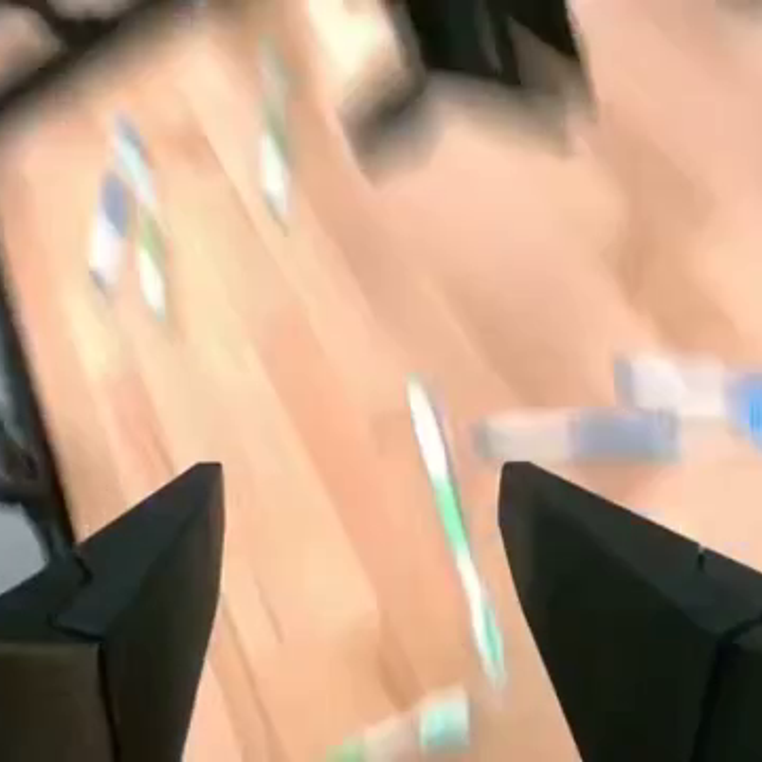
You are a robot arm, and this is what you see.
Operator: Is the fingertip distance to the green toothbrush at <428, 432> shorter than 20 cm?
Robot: no
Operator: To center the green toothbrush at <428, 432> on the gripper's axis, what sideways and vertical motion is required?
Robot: right: 7.1 cm / down: 14.2 cm
